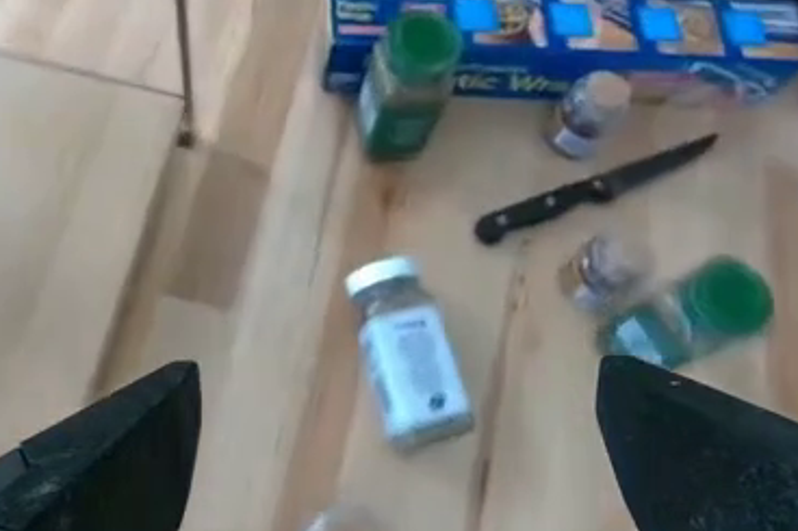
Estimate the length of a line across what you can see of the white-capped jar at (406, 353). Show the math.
Real size ≈ 10.9 cm
Opposite edges: (376, 260), (435, 441)
Size in pixels = √((435 - 376)² + (441 - 260)²) = 190 px
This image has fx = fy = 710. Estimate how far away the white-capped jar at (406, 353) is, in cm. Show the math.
Depth = focal length × real size / size in pixels = 710 × 10.9 / 190 = 40.7 cm
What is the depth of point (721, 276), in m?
0.364
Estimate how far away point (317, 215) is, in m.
0.465
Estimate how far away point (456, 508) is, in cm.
41.0
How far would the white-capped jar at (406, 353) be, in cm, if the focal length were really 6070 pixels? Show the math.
Depth = focal length × real size / size in pixels = 6070 × 10.9 / 190 = 348.2 cm
